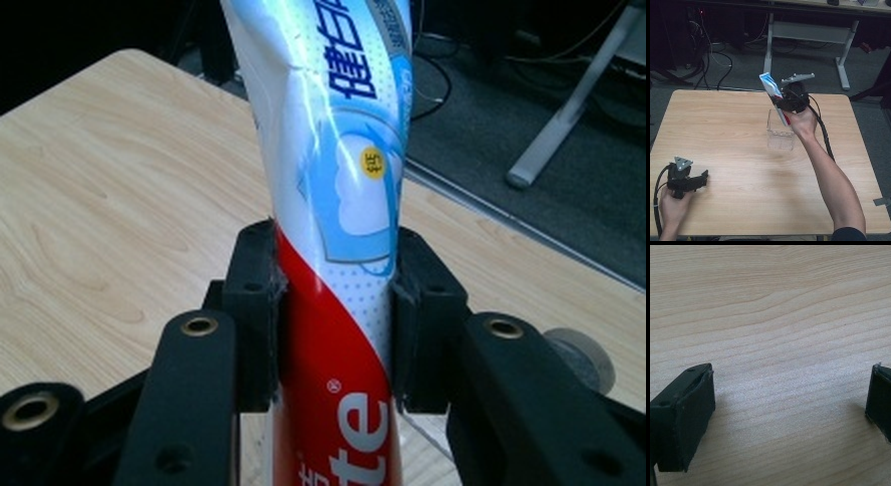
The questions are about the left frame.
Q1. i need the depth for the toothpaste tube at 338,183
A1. Close to 83 mm.

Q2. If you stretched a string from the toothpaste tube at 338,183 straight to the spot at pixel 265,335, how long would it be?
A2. They're about 31 mm apart.

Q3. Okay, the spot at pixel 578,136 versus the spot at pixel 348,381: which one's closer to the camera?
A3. The spot at pixel 348,381, by the look of it.

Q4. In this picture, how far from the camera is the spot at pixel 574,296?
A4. 337 mm, roughly.

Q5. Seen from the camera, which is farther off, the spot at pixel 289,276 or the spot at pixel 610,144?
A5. The spot at pixel 610,144 is farther.

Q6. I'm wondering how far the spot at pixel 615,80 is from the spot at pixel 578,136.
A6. About 399 mm apart.

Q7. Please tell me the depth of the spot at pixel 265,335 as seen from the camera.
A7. It's 77 mm away.

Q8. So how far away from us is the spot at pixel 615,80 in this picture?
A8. Depth: 1668 mm.

